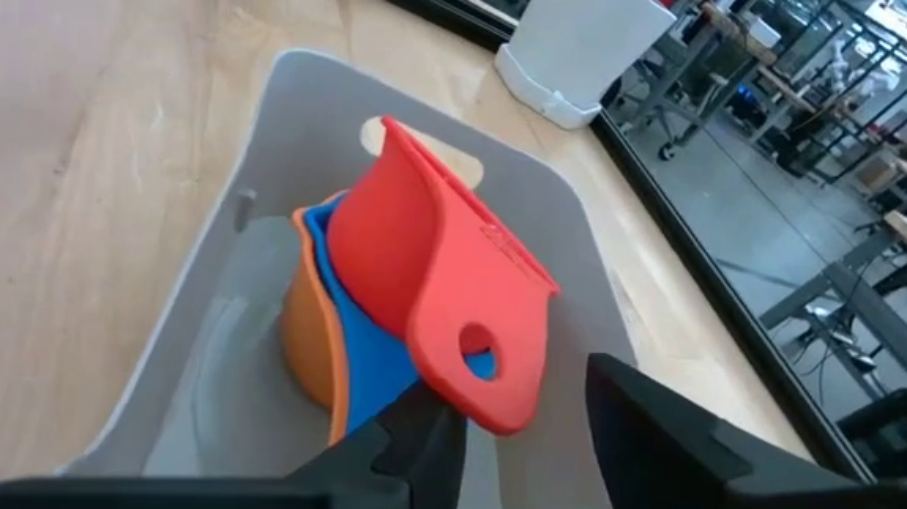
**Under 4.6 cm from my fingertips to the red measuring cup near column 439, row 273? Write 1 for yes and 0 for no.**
1

